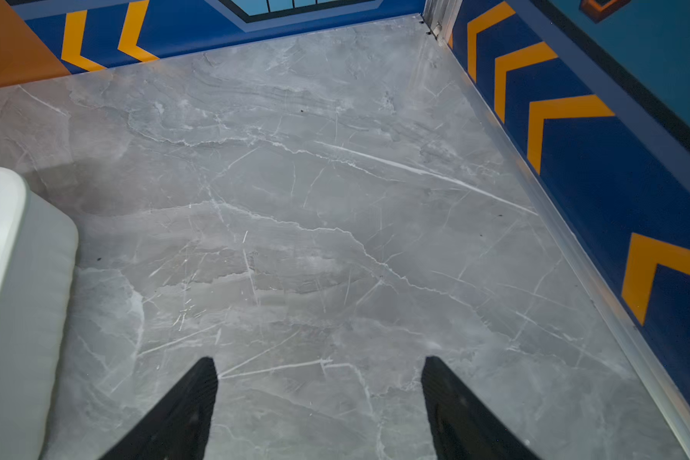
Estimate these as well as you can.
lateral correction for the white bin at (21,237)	left
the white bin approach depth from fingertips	10.3 cm
